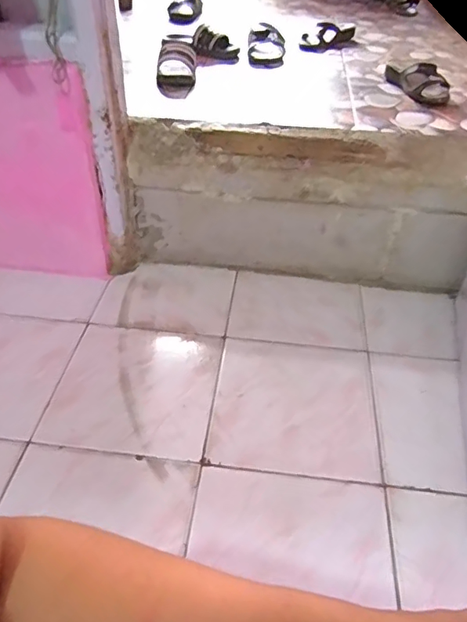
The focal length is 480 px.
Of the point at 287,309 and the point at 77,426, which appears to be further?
the point at 287,309

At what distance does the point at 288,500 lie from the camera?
75.7 centimetres

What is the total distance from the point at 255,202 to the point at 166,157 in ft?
0.71

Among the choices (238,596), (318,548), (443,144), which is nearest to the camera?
(238,596)

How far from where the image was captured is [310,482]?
30.51 inches

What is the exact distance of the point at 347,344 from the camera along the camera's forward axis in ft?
3.35

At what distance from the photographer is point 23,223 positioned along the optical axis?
1.16m

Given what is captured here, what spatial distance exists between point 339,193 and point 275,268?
242mm

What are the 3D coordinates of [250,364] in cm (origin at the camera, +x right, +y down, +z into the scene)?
(3.4, 10.8, 97.5)

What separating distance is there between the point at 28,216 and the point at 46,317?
26.0cm

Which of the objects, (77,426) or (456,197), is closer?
(77,426)

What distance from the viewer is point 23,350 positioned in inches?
39.33

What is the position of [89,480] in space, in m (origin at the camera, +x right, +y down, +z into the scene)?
(-0.235, 0.277, 0.790)

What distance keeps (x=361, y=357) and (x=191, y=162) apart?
551 millimetres

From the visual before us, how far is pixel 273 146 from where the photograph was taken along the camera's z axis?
1.04 meters

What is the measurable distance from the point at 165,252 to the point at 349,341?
1.636 ft

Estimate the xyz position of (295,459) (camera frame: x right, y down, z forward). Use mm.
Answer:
(103, 246, 802)

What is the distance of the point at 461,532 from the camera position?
2.409 ft

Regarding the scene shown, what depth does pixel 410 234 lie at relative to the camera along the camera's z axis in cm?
111.0

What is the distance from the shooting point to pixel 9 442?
2.751 ft

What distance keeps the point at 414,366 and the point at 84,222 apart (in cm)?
79.9

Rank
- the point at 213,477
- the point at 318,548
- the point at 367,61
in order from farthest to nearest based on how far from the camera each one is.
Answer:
1. the point at 367,61
2. the point at 213,477
3. the point at 318,548

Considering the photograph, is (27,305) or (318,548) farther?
(27,305)
